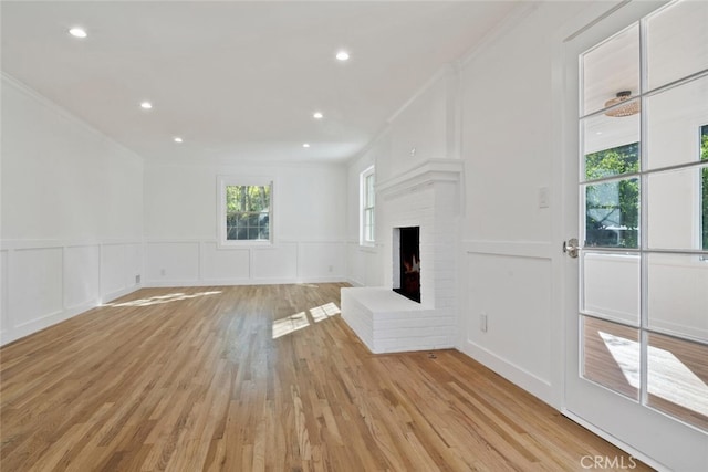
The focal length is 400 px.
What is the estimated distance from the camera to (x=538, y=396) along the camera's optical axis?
234 centimetres

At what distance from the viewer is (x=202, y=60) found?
327 centimetres

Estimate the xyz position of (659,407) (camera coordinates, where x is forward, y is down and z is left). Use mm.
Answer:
(1616, 698, -1246)

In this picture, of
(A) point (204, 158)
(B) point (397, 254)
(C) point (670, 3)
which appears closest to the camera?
(C) point (670, 3)

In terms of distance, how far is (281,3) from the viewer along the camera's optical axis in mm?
2479

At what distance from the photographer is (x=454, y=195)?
3.37 m

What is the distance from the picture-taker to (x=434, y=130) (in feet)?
12.4

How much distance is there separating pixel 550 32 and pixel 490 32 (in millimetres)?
655

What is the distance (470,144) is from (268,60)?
5.92ft

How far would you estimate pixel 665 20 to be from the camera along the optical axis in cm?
162

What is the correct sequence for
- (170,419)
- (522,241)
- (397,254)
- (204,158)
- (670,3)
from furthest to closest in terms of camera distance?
(204,158)
(397,254)
(522,241)
(170,419)
(670,3)

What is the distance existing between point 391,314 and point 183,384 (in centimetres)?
162

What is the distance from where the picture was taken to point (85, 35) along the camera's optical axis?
2.85 meters

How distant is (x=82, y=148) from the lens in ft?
16.7

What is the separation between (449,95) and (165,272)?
647 cm

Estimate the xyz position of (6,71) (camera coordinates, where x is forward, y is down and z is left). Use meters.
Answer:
(3.46, -1.44, 3.03)

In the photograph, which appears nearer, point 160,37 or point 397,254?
point 160,37

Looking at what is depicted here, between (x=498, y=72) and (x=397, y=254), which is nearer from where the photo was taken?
(x=498, y=72)

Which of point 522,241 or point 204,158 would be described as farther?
point 204,158

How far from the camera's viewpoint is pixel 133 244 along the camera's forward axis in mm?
7062

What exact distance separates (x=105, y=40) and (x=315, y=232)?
565 centimetres

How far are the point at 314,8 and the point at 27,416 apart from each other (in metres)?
2.90

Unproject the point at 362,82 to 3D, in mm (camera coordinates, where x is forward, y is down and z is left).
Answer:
(3801, -1473, -79)
